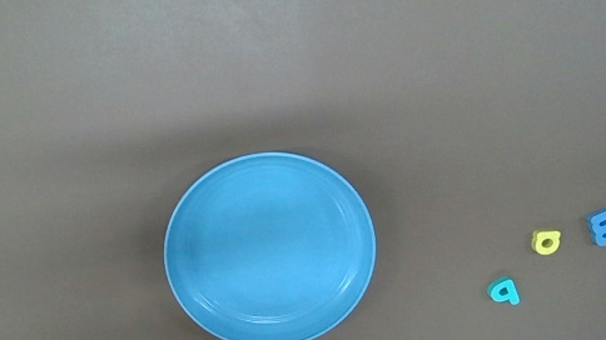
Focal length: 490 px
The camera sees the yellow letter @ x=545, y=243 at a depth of 48.3 cm.
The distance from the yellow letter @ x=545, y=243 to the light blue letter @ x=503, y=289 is 6.1 cm.
